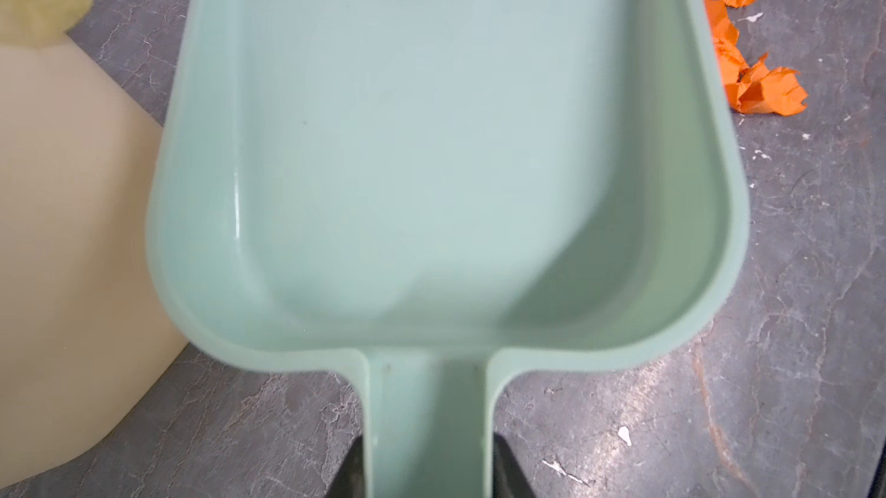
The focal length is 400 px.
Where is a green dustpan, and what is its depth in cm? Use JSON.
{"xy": [444, 128], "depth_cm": 12.4}
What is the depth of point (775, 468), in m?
0.243
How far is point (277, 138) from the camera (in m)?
0.128
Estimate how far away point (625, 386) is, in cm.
25.3
